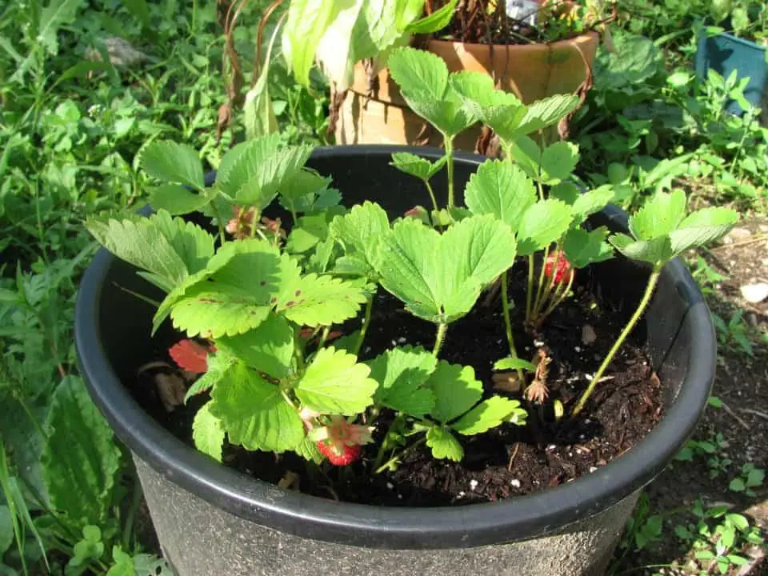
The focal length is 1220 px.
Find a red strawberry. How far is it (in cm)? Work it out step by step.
Location: (339, 452)
Opposite edges: (318, 449), (359, 455)
Span in pixels = √((359 - 318)² + (455 - 449)²) = 41 px
Real span ≈ 2.3 cm
Depth = focal length × real span / span in pixels = 1220 × 2.3 / 41 = 68.4 cm
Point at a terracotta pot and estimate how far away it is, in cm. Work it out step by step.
Location: (458, 56)
Opposite edges: (336, 126), (595, 49)
Span in pixels = √((595 - 336)² + (126 - 49)²) = 270 px
Real span ≈ 24.6 cm
Depth = focal length × real span / span in pixels = 1220 × 24.6 / 270 = 111.2 cm
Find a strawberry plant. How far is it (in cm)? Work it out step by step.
Location: (360, 255)
Opposite edges: (154, 327), (730, 212)
Span in pixels = √((730 - 154)² + (327 - 212)²) = 587 px
Real span ≈ 32.2 cm
Depth = focal length × real span / span in pixels = 1220 × 32.2 / 587 = 66.9 cm
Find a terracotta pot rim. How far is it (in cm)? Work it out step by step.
Location: (525, 46)
Opposite edges: (427, 45), (598, 38)
Span in pixels = √((598 - 427)² + (45 - 38)²) = 171 px
Real span ≈ 15.8 cm
Depth = focal length × real span / span in pixels = 1220 × 15.8 / 171 = 112.7 cm
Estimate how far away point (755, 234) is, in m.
1.234
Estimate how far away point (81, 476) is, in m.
0.827
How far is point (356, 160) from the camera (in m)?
0.854
